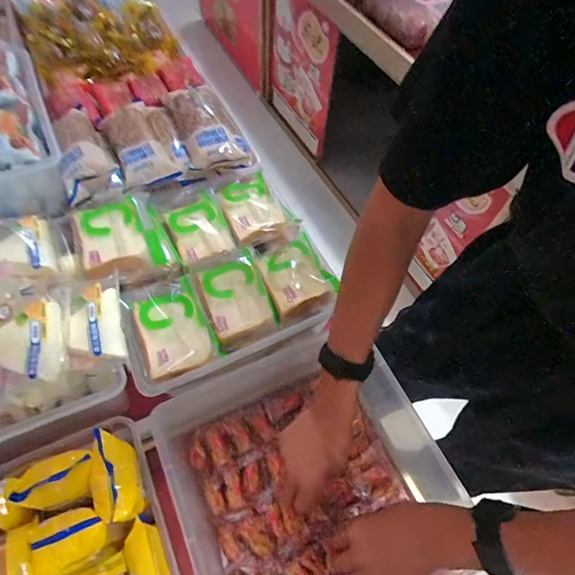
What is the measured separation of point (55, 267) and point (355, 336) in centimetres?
38.6

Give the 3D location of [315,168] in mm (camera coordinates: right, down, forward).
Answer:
(133, -555, 1840)

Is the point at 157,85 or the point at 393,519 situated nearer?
the point at 393,519

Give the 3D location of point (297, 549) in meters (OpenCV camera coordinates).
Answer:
(0.012, 0.325, 0.487)

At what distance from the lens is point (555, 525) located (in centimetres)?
31.4

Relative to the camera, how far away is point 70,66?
661mm

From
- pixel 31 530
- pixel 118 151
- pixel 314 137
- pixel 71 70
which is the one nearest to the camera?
pixel 31 530

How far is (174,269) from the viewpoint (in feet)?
1.772

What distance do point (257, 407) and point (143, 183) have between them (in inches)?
14.42

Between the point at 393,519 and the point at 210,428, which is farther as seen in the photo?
the point at 210,428

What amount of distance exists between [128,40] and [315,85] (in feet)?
2.867

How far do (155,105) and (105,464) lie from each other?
526mm

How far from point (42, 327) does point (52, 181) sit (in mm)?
207

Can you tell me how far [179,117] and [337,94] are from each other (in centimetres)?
109.5

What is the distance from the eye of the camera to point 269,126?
5.858 ft

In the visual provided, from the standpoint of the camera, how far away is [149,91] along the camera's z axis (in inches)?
25.57

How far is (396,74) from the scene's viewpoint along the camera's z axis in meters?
1.456

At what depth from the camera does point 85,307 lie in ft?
1.516

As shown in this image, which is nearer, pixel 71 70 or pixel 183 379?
pixel 183 379

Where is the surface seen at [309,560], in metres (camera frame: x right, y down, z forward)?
(0.026, 0.331, 0.476)

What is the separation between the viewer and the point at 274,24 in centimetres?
147.1

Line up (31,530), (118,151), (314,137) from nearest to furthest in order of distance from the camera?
(31,530), (118,151), (314,137)

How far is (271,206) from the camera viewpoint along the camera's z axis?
1.941 feet
